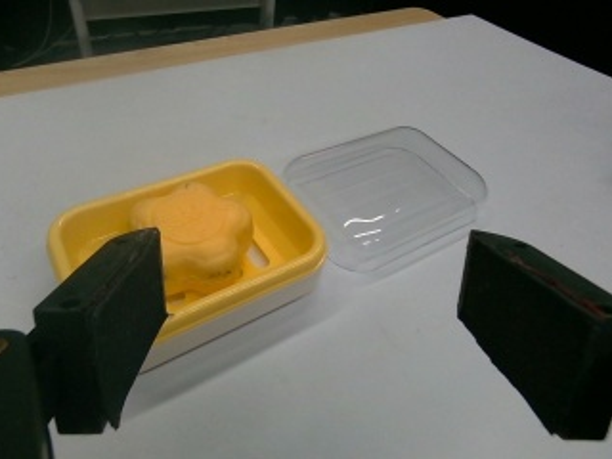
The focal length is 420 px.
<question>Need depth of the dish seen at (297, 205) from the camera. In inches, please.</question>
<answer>It's about 9 inches away.</answer>
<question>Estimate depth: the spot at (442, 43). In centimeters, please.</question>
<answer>I'd estimate 53 centimeters.</answer>
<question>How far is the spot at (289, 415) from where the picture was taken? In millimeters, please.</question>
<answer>Roughly 191 millimeters from the viewpoint.</answer>
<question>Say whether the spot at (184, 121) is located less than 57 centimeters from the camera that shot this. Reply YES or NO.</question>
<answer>YES.</answer>
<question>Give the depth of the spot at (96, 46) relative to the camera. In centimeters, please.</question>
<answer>The spot at (96, 46) sits about 161 centimeters away.</answer>
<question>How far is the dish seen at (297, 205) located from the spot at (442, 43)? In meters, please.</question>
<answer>roughly 0.41 meters</answer>
